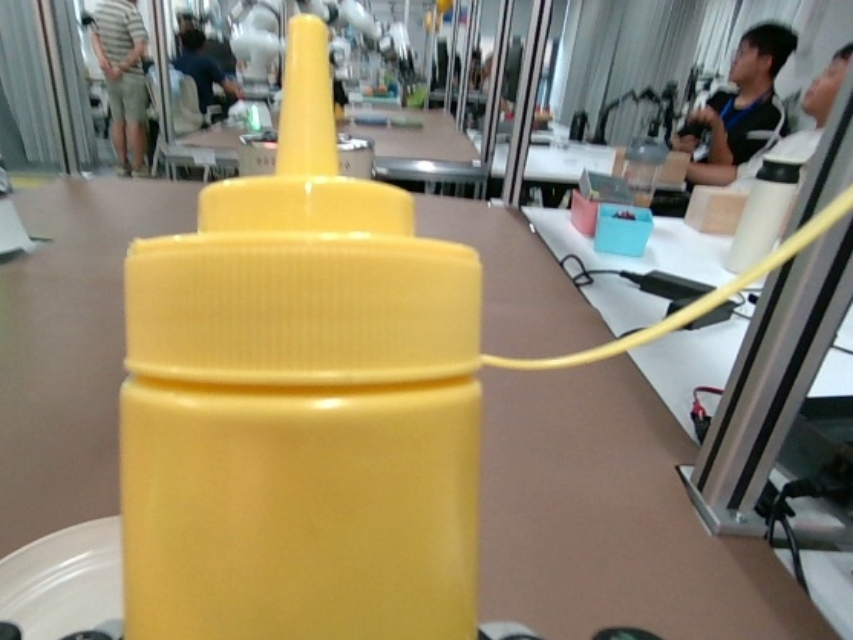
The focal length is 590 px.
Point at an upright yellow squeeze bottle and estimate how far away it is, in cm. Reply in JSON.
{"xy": [302, 458], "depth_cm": 7.8}
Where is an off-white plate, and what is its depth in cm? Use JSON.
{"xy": [25, 591], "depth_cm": 36.9}
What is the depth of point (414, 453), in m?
0.084
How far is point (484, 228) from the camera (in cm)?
129.5
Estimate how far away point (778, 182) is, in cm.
104.8
